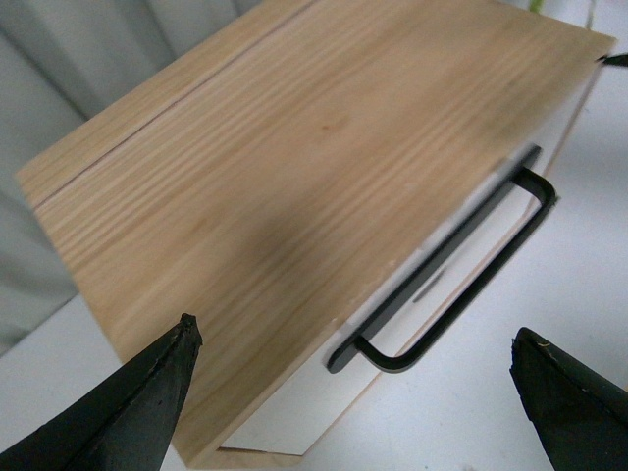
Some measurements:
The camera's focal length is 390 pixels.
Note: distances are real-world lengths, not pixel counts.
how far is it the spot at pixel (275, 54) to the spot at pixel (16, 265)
34.5 centimetres
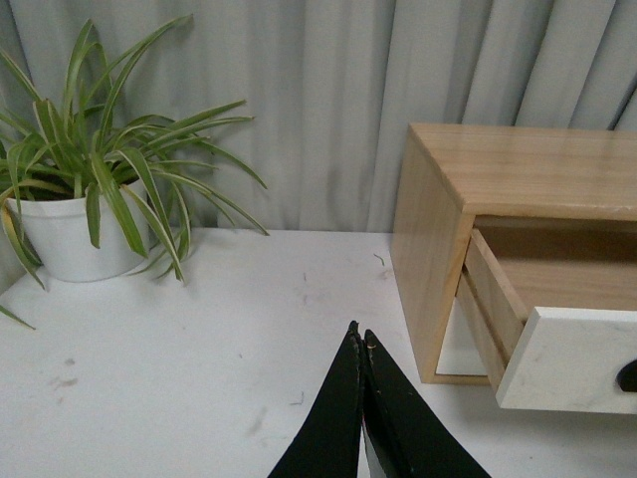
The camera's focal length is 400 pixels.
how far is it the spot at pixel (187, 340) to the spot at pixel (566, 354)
38.6 centimetres
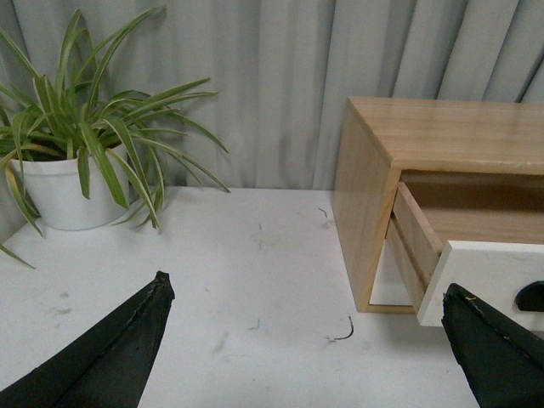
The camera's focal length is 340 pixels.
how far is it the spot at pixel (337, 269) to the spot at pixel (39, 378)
47.0 centimetres
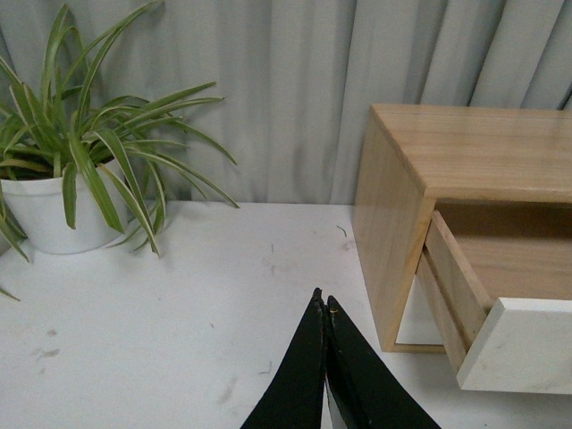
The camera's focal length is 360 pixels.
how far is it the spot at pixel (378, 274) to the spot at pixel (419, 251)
11.2 centimetres
